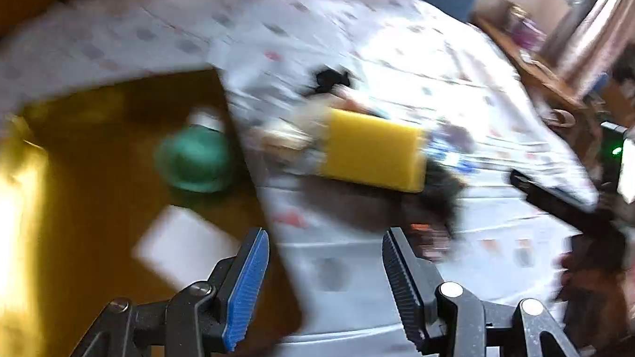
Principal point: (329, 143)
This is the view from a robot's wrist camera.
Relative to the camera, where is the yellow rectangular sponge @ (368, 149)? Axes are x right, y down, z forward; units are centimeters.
4.4, -0.7, 28.5
